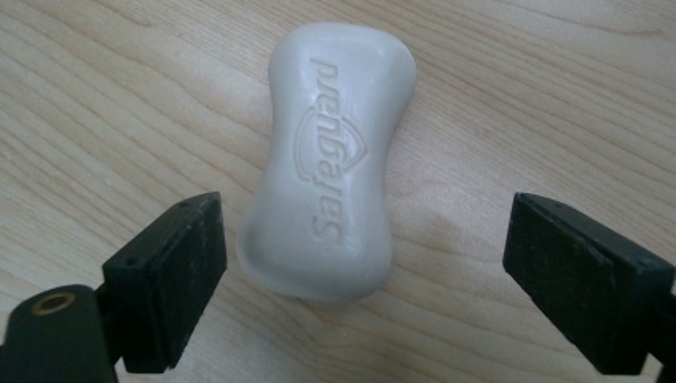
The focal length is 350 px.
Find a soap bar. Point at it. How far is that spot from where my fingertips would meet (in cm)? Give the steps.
Where the fingertips would meet: pixel (364, 211), depth ~ 11.2 cm
Soap bar: pixel (335, 155), depth ~ 10.4 cm
Ahead = object depth - fingertip depth = 10.4 - 11.2 = -0.8 cm
Right of the fingertips ~ -0.9 cm
Down from the fingertips ~ -1.7 cm
Total distance = sqrt(ahead**2 + right**2 + down**2) = sqrt((-0.8)**2 + (-0.9)**2 + (-1.7)**2) = 2.1 cm
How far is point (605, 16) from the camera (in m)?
0.138
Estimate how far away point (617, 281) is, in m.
0.062
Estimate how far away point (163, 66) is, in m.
0.143
